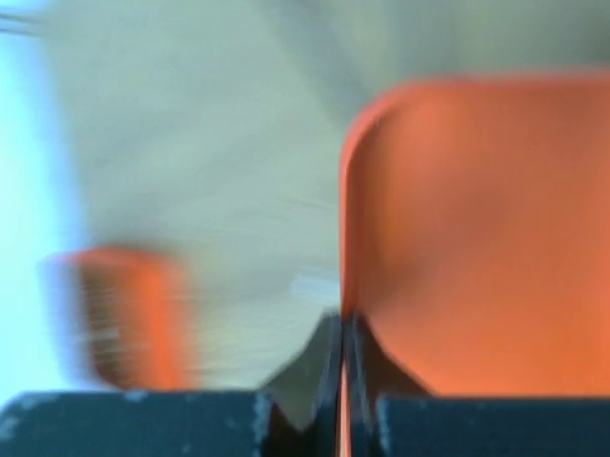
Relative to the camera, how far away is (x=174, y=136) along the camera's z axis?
624 mm

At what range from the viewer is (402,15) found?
37.2cm

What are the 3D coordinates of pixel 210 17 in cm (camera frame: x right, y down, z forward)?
(-9.7, -21.9, 53.1)

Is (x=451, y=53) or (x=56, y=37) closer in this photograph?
(x=451, y=53)

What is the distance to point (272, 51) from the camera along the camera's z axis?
1.563ft

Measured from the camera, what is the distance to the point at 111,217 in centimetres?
80.1

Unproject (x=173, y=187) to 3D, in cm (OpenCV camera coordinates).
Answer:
(-16.7, -5.2, 65.1)

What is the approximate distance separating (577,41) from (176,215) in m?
0.506

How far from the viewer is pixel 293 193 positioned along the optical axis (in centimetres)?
49.3

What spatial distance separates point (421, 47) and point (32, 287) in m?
0.683

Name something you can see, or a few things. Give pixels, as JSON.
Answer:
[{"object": "lid", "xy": [543, 226]}, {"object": "box", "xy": [121, 314]}]

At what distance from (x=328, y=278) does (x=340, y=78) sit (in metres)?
0.184

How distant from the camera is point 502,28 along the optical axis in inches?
12.63

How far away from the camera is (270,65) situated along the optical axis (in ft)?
1.579

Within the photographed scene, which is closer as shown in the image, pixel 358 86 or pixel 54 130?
pixel 358 86

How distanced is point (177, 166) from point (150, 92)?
0.326ft

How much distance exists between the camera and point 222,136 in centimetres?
55.5

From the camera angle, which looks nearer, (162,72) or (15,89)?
(162,72)
